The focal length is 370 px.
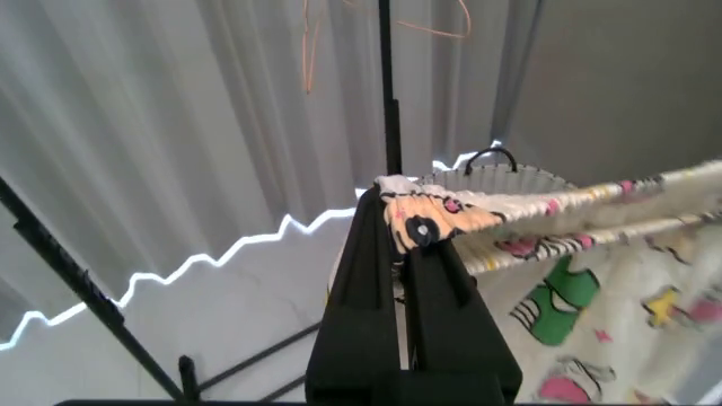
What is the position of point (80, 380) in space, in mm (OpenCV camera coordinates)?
(-853, 538, 1132)

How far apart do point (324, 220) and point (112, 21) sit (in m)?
0.954

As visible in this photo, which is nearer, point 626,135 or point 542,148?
point 626,135

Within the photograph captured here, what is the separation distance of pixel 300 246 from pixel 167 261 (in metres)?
0.483

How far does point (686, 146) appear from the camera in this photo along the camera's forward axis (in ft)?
3.966

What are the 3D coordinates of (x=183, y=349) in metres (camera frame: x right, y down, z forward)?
(-0.569, 0.467, 1.200)

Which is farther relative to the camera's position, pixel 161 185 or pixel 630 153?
pixel 630 153

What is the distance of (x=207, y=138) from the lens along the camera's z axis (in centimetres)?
110.5

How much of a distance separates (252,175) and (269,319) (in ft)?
1.630

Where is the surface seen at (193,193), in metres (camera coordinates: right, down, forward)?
(-0.523, -0.039, 1.173)

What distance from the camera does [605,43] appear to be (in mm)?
1326

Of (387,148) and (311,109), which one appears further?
(311,109)

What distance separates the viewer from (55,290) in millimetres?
1148

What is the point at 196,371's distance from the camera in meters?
1.144

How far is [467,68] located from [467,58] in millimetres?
40

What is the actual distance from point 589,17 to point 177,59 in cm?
140.9

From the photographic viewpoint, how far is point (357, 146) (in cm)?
136.4

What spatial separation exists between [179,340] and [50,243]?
2.402 ft

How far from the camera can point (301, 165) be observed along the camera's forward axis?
129.9 cm

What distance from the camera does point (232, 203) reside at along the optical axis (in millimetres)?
1256

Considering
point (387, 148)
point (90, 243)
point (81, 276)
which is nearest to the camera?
point (81, 276)

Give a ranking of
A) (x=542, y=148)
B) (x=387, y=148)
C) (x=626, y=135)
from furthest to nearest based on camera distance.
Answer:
(x=542, y=148)
(x=626, y=135)
(x=387, y=148)

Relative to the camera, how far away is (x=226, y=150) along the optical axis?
45.21 inches
